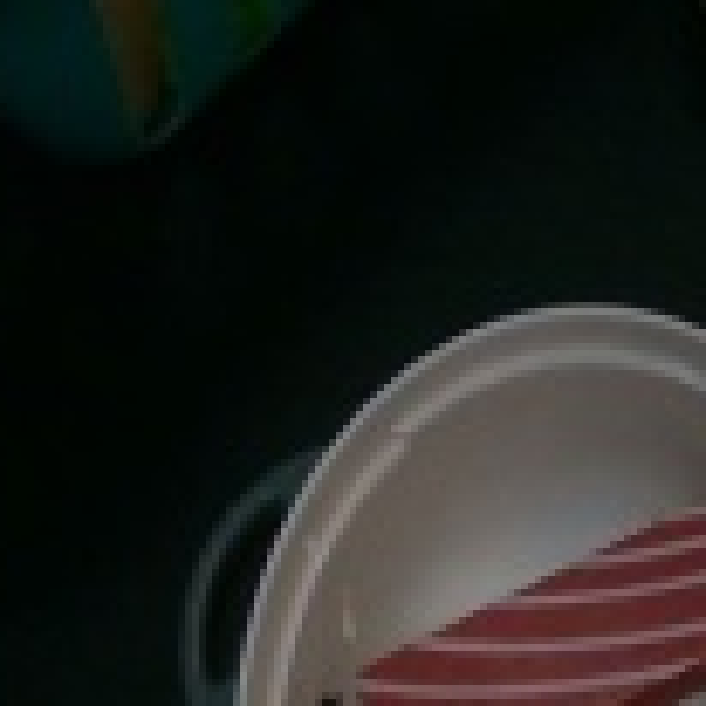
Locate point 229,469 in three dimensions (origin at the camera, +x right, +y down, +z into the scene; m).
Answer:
(-0.027, 0.021, 0.256)

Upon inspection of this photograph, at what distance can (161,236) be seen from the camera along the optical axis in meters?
0.29

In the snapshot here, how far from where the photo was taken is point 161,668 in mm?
237

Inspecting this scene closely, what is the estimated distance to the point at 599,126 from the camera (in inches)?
11.02

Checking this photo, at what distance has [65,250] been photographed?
29.5 cm

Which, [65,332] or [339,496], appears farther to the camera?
[65,332]

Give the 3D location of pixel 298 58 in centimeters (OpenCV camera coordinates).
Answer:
(-1.3, -5.9, 31.0)

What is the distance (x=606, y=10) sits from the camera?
11.71 inches

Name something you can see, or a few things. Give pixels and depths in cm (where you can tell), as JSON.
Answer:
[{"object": "white plate", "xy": [435, 503]}, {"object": "red-striped slice", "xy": [558, 654], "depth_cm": 19.0}]

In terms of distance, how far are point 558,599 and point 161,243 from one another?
0.14 metres

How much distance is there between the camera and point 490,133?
286 millimetres

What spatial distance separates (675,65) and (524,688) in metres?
0.15

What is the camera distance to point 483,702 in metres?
0.19

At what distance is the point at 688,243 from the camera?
25.9 cm

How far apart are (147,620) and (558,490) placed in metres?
0.10

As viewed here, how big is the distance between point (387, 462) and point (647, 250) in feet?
0.32
